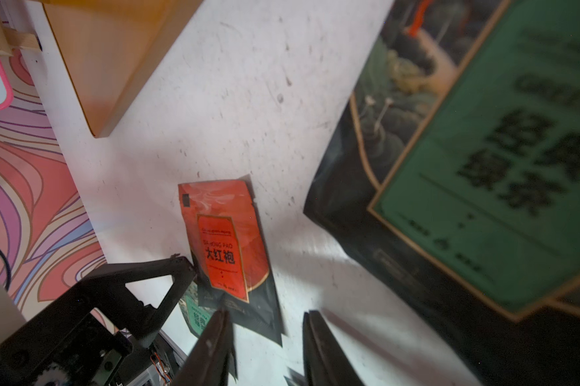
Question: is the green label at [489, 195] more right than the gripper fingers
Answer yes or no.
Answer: Yes

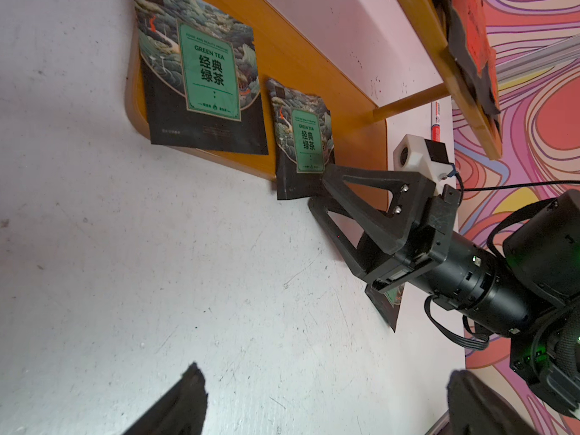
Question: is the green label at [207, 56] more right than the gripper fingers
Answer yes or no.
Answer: No

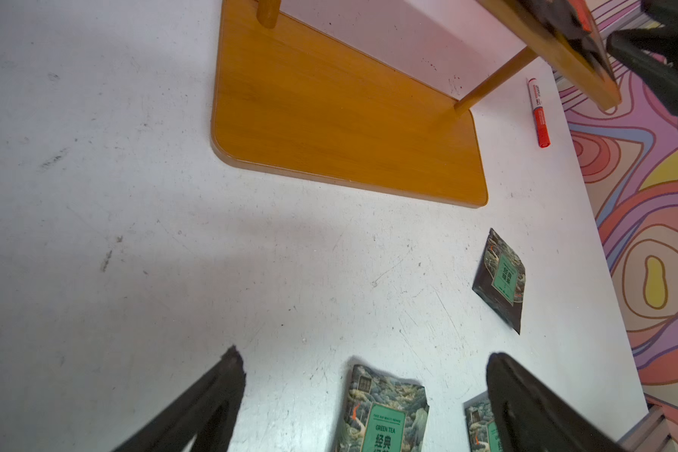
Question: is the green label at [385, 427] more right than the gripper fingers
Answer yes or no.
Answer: Yes

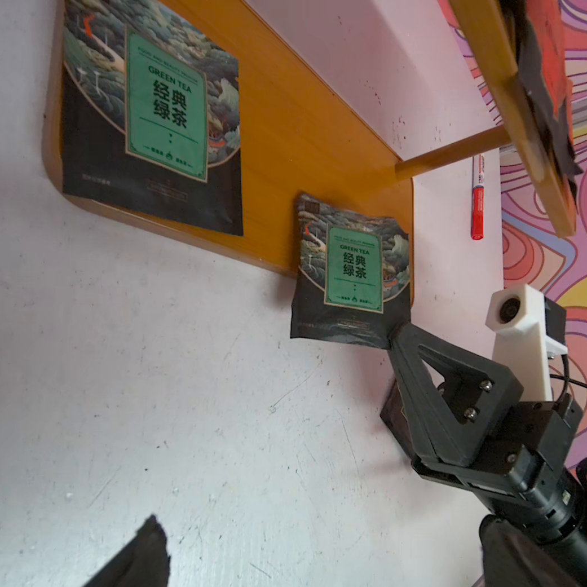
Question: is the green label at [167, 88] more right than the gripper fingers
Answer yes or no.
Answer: No

